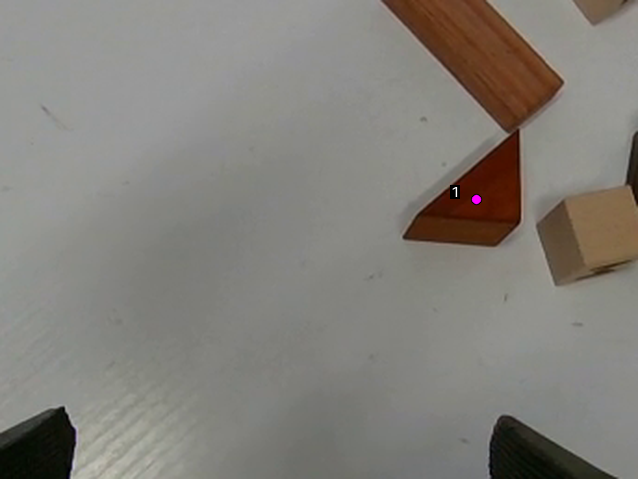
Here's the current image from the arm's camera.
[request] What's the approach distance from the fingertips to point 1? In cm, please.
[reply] 14.5 centimeters.
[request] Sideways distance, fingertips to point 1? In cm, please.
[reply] Roughly 7.1 centimeters right for point 1.
